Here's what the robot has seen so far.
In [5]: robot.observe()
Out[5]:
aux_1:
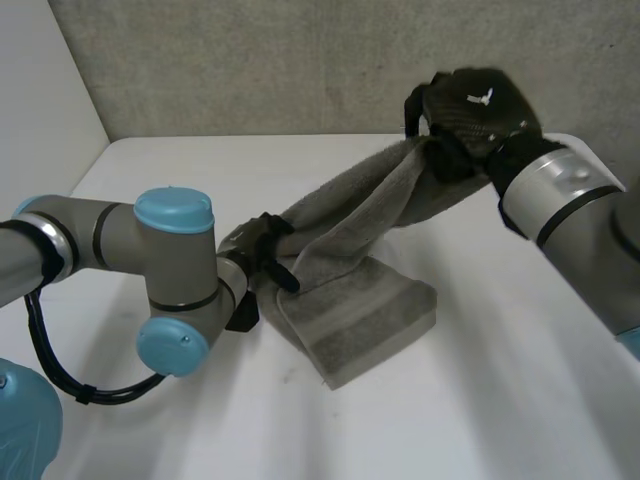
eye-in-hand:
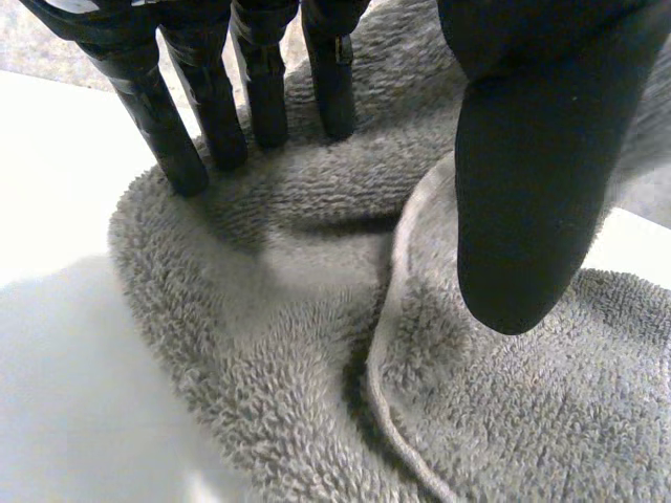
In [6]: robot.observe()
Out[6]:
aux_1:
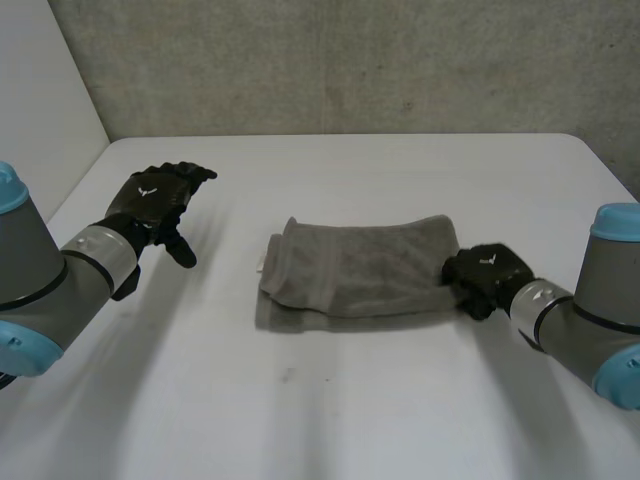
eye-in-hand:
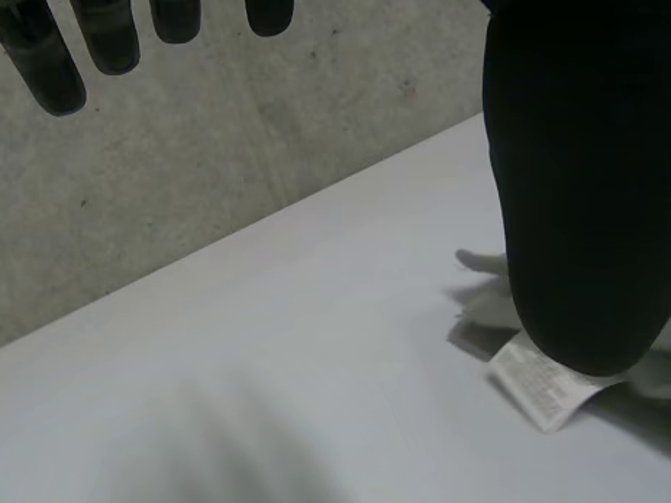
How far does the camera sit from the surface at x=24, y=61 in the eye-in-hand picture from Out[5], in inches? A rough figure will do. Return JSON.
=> {"value_in": 19}
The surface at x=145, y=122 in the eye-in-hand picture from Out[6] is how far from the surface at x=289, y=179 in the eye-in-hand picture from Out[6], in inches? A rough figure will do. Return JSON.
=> {"value_in": 7}
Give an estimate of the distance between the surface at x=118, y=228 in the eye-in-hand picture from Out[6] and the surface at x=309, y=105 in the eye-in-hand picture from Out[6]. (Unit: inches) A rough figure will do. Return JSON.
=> {"value_in": 10}
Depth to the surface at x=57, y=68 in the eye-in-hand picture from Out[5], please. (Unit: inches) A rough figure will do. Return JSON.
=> {"value_in": 20}
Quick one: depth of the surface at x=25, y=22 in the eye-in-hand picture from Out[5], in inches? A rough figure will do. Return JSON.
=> {"value_in": 19}
